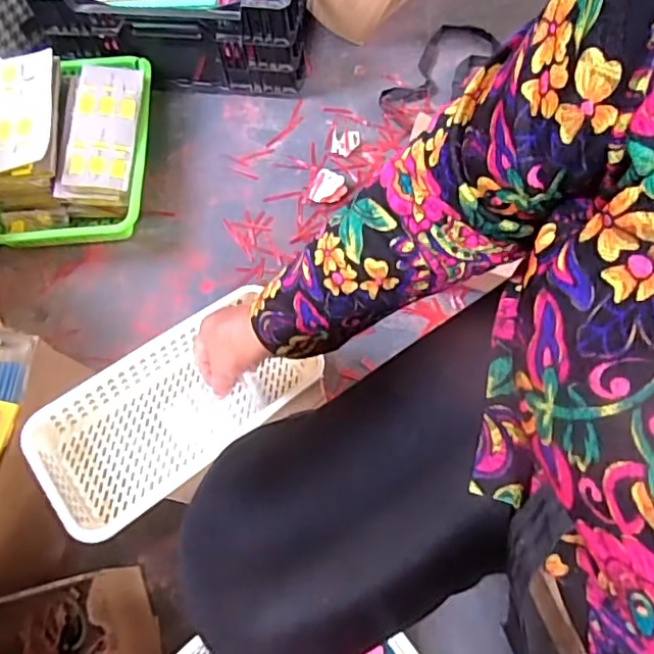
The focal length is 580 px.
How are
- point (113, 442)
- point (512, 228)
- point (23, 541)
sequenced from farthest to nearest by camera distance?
point (23, 541) > point (113, 442) > point (512, 228)

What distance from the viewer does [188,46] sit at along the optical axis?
0.885 m

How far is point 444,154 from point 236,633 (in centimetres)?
26.7

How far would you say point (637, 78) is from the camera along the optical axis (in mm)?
162

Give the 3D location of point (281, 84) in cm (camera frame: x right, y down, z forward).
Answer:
(-7.8, -41.2, 93.7)

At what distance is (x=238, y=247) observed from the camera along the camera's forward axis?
2.795 ft

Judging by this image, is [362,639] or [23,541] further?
[23,541]

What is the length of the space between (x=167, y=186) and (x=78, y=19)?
0.288m

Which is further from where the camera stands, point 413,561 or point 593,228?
point 413,561

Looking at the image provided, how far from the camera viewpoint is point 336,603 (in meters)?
0.304

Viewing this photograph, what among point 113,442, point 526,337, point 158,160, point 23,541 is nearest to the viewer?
point 526,337

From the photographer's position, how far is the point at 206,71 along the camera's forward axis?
3.053ft

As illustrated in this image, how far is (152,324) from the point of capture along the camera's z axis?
2.682 feet

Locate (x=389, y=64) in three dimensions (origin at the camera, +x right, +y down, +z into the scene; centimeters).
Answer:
(10.9, -46.2, 96.7)

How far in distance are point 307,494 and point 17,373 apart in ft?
1.286

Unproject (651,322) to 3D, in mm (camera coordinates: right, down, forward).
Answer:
(100, -2, 180)

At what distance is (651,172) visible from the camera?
168 millimetres

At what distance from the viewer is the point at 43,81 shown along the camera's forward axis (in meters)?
0.822

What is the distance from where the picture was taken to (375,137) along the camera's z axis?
0.913m

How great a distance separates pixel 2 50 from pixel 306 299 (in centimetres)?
81.3

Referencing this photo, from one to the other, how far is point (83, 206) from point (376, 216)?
0.608m

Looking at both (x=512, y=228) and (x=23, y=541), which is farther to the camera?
(x=23, y=541)

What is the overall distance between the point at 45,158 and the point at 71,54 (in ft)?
0.905
